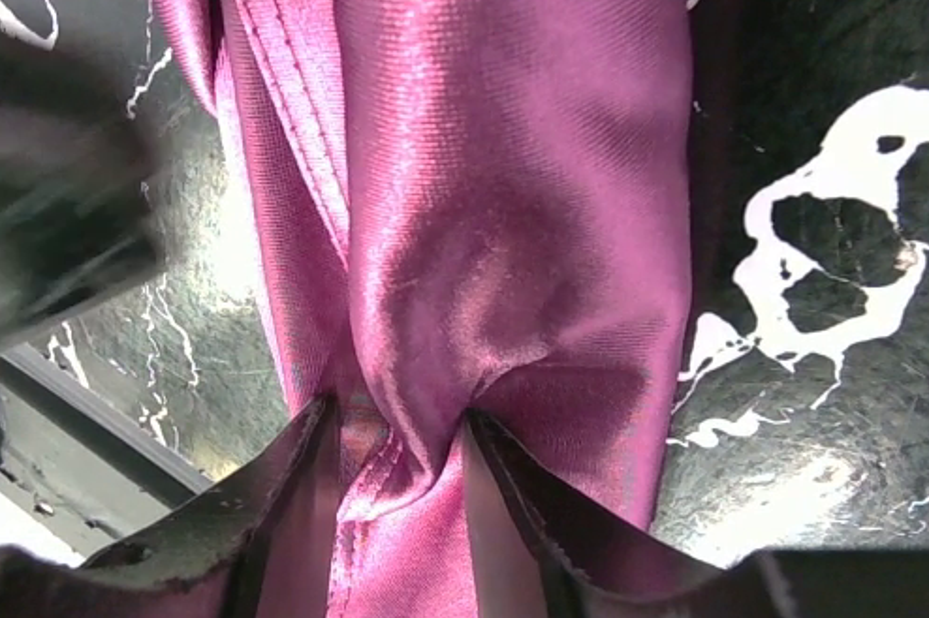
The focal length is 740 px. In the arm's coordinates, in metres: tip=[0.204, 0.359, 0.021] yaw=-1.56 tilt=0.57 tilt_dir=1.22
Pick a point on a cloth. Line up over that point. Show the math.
Cloth: at (437, 55)
Spot straight below the gripper: (395, 421)
Error right in the image ≈ 0.013 m
Error up in the image ≈ 0.078 m
Image right, in the arm's axes = (cos(yaw), sin(yaw)) = (cos(-1.56), sin(-1.56)) = (0.011, -1.000)
Image up, in the arm's axes = (-sin(yaw), cos(yaw)) = (1.000, 0.011)
Move = error right × image right + error up × image up = 0.013 × (0.011, -1.000) + 0.078 × (1.000, 0.011) = (0.078, -0.012) m
Target = tip + move = (0.204, 0.359) + (0.078, -0.012) = (0.282, 0.347) m
Distance to move = √(0.078² + (-0.012)²) = 0.079 m
Lined up already (within 0.02 m)? 0.079 ≥ 0.02, so no
